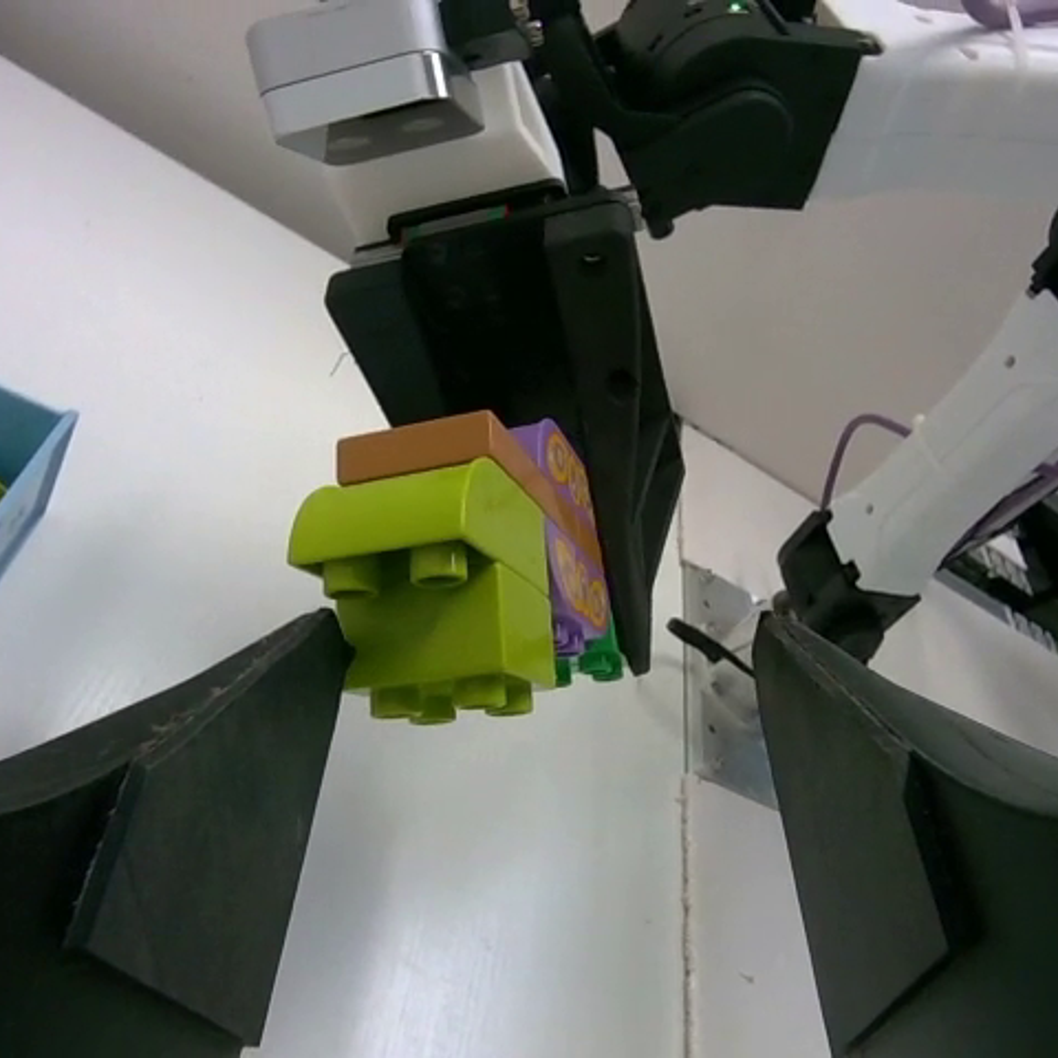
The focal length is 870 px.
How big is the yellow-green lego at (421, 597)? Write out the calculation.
Real size ≈ 4.4 cm
Endpoints: (410, 475), (434, 721)
Size in the image = √((434 − 410)² + (721 − 475)²) = 247 px
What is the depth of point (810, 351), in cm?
80.4
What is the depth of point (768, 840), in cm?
57.7
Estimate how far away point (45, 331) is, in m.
0.50
